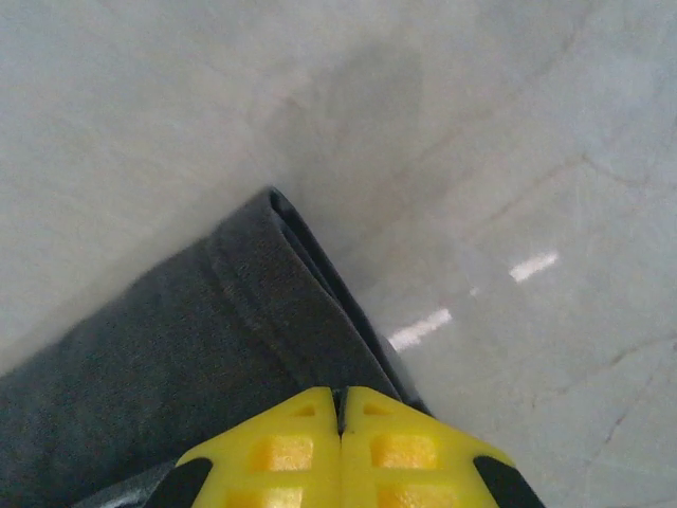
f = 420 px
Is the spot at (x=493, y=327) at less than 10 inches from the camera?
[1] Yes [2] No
1
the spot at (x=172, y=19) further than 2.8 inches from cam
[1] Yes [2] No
1
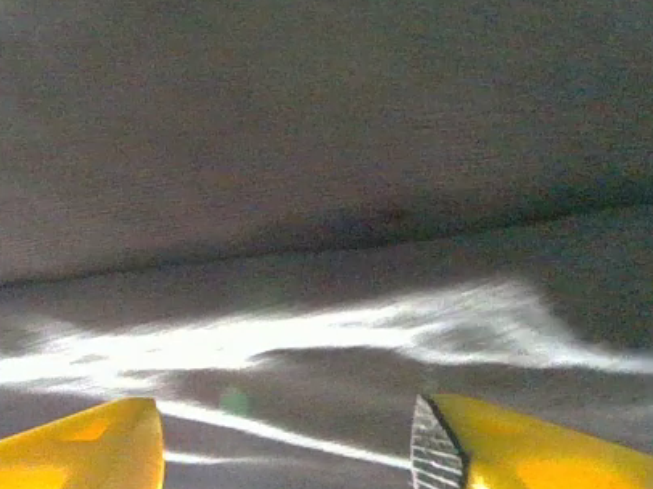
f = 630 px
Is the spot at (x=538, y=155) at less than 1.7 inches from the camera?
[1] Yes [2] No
2
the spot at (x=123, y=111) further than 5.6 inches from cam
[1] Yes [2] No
2
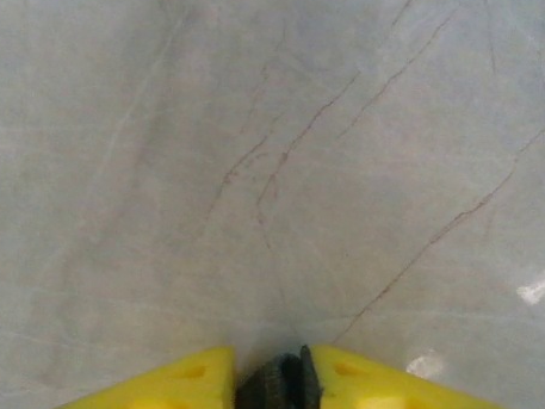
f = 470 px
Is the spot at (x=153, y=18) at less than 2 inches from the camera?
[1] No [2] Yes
1
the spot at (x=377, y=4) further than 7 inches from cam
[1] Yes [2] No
2
